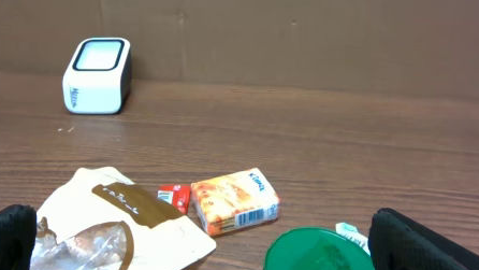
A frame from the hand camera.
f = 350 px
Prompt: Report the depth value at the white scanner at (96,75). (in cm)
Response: approx. 52.4 centimeters

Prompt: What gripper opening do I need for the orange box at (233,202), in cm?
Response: approx. 7.7 centimeters

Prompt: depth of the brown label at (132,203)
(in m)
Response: approx. 0.319 meters

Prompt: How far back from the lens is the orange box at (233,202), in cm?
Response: approx. 32.5 centimeters

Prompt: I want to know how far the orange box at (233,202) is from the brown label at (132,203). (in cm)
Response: approx. 9.3 centimeters

